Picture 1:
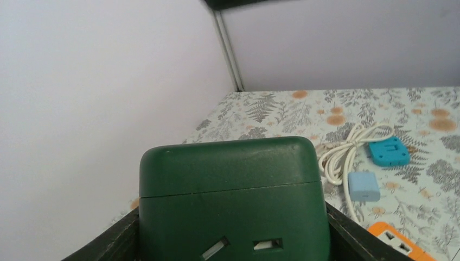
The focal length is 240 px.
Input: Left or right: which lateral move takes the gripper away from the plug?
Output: Left.
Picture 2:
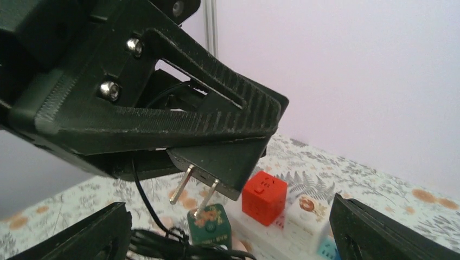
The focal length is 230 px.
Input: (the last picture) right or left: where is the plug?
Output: Right.
